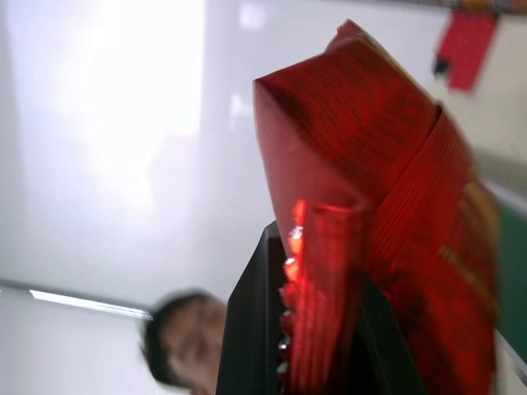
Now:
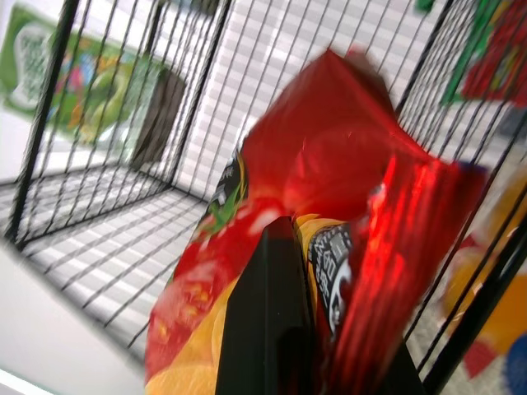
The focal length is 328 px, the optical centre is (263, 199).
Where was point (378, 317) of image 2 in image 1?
on the gripper
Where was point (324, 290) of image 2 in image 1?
moved
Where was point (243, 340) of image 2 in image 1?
on the gripper
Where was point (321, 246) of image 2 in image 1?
moved
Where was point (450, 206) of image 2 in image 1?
on the gripper
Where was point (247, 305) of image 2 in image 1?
on the gripper
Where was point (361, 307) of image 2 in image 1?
on the gripper
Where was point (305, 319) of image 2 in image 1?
on the gripper
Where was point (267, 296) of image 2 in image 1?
on the gripper
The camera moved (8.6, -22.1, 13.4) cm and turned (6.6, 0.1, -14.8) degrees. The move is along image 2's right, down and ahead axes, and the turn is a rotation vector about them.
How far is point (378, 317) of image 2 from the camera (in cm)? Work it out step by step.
Match in image 1: it moves with the camera, so can't triangulate
Depth by eye ≈ 6.2 cm
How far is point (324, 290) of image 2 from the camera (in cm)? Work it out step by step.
Match in image 1: it moved, so can't triangulate
Depth by eye ≈ 6.6 cm
